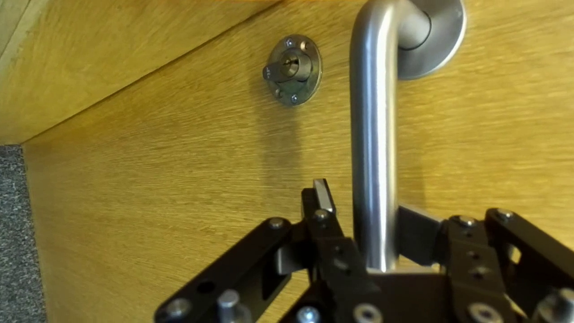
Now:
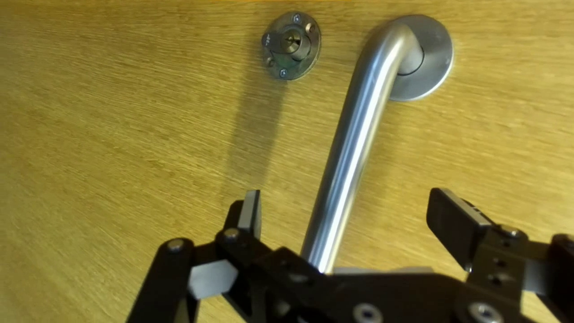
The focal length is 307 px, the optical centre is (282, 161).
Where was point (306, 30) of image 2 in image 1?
[302, 49]
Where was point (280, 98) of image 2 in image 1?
[300, 123]
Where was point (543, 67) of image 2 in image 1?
out of view
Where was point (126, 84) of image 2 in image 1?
[164, 165]
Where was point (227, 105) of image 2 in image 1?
[254, 150]
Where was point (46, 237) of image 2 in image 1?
out of view
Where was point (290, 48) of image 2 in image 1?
[291, 71]
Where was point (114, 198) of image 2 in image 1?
[182, 277]
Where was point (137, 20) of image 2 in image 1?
[158, 105]
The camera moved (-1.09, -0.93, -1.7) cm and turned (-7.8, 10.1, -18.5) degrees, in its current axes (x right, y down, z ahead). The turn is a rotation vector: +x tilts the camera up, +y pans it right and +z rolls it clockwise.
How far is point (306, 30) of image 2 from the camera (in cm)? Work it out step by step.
In image 1: (302, 49)
Lens distortion: small
With the camera's turn undone = (302, 49) rotated by (7.8, -10.1, 18.5) degrees = (292, 5)
Parallax in y = 5 - 30 = -25 px
Pixels from centre = 5 - 161 = -156 px
Depth = (focal length * move down - pixels from centre * move ahead) / parallax = (307 * (-0.93) - (-156) * (-1.7)) / (-25) = (-285.51 - 265.2) / (-25) = -550.71 / (-25) = 22.0 cm
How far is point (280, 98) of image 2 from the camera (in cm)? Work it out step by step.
In image 1: (300, 123)
Lens distortion: small
With the camera's turn undone = (300, 123) rotated by (7.8, -10.1, 18.5) degrees = (265, 79)
Parallax in y = 79 - 98 = -19 px
Pixels from centre = 79 - 161 = -82 px
Depth = (focal length * move down - pixels from centre * move ahead) / parallax = (307 * (-0.93) - (-82) * (-1.7)) / (-19) = (-285.51 - 139.4) / (-19) = -424.91 / (-19) = 22.4 cm
